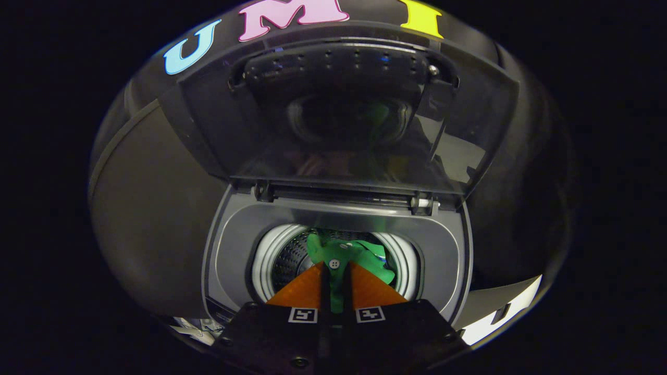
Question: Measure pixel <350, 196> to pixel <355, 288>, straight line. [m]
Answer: Around 0.137 metres, point to point.

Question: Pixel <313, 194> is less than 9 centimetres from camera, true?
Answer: No

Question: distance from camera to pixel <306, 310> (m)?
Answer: Looks like 0.069 metres.

